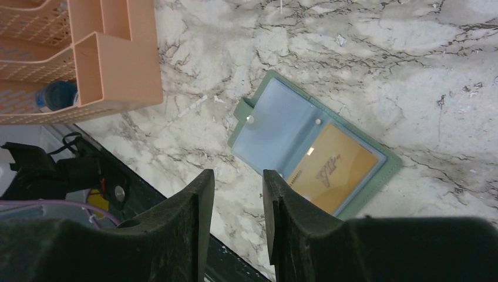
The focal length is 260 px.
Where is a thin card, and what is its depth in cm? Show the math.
Position in the image: (336, 164)
Edges: (307, 152), (355, 187)
Size in the image = √((355 − 307)² + (187 − 152)²) = 59 px
Physical size ≈ 5.4 cm
Distance = focal length × physical size / size in the image = 260 × 5.4 / 59 = 23.8 cm
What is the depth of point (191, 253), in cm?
8.6
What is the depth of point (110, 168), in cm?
46.7
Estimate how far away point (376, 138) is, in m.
0.227
